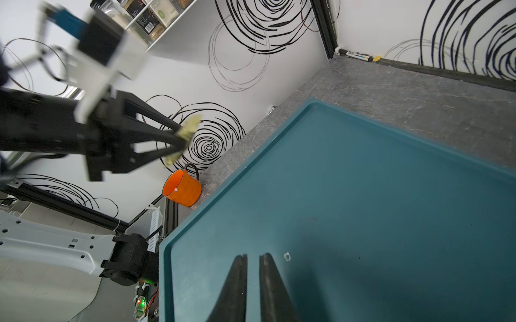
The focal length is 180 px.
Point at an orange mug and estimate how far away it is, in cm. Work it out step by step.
Pixel: (181, 188)
Edges: (169, 175), (201, 191)
Span in the image = √((201 − 169)² + (191 − 175)²) = 36 px
True span ≈ 11.1 cm
Distance = focal length × true span ÷ span in the image = 180 × 11.1 ÷ 36 = 55.5 cm
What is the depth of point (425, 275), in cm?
8.0
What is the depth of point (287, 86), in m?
0.652
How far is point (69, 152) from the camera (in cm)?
18.9
